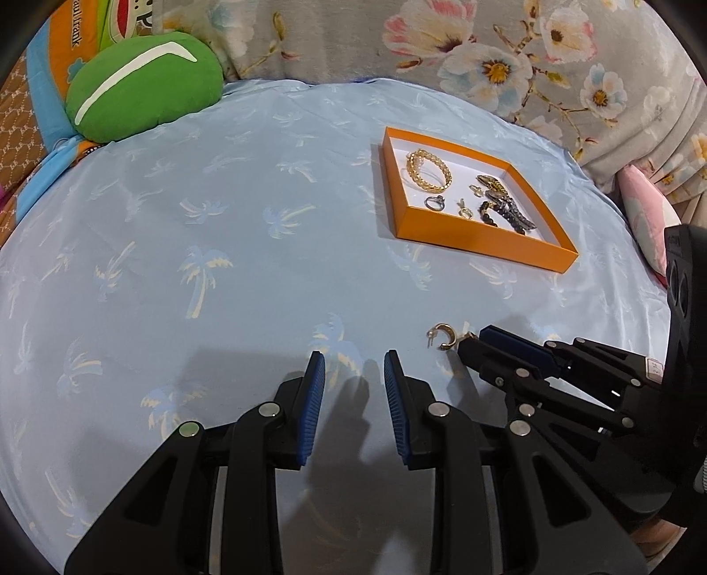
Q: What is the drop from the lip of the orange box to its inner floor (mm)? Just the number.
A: 31
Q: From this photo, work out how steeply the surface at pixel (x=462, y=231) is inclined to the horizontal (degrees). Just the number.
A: 90
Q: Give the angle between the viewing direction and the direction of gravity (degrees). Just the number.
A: 39
